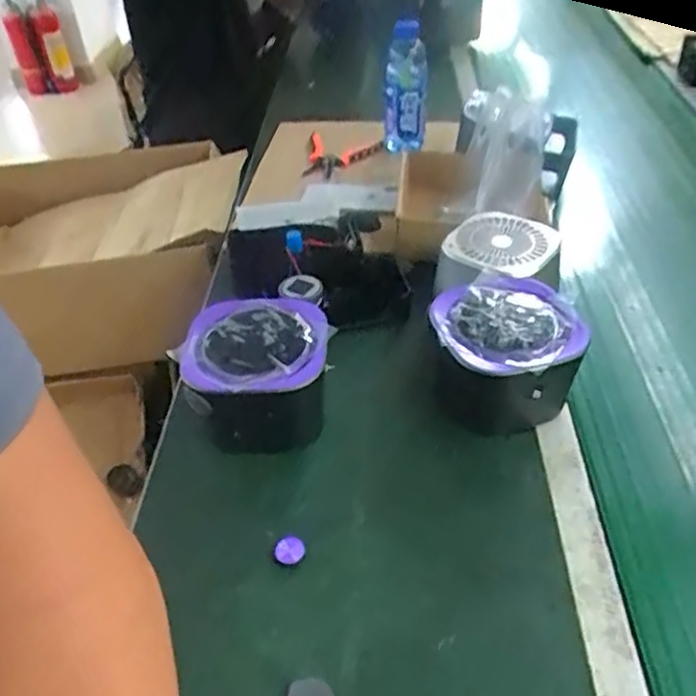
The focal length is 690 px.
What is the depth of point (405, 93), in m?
1.093
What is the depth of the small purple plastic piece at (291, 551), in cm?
62.3
